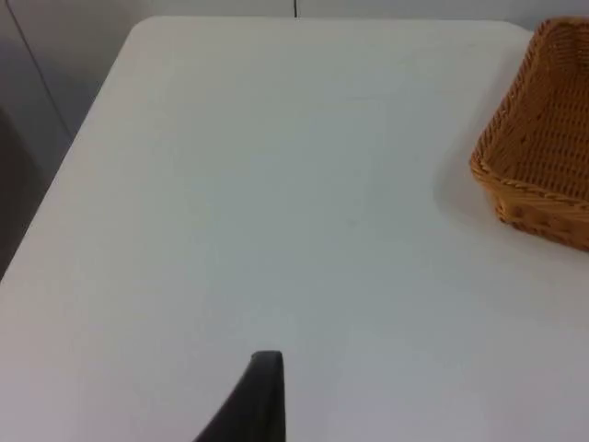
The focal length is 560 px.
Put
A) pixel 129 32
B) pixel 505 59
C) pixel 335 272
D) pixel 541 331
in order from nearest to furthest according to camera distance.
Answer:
pixel 541 331 < pixel 335 272 < pixel 505 59 < pixel 129 32

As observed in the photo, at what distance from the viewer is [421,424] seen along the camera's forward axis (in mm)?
399

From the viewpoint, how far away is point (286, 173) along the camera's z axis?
569 mm

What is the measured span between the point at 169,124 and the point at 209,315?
0.839ft

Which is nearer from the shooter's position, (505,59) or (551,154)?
(551,154)

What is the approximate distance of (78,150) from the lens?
0.604m

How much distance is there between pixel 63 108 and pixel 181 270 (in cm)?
53.8

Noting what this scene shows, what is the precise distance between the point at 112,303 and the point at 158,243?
0.070m

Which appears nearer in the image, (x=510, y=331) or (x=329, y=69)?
(x=510, y=331)

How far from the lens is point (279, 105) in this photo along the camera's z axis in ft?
2.099

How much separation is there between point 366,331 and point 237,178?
0.212 metres

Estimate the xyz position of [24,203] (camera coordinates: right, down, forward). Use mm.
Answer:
(-484, -48, 1007)

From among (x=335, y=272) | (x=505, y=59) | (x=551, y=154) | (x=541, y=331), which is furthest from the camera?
(x=505, y=59)

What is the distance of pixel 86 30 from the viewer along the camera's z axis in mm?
796

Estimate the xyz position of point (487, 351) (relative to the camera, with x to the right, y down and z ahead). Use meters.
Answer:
(0.144, 0.091, 0.432)

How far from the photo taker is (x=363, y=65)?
26.81 inches

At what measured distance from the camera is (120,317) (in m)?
0.467

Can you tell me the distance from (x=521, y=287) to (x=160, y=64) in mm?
493

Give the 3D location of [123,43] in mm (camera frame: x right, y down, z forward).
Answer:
(-247, -266, 806)

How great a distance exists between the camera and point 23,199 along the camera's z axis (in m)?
1.003

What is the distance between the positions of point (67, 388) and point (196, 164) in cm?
25.2

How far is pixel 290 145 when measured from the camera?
595mm

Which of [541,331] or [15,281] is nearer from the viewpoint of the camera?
[541,331]
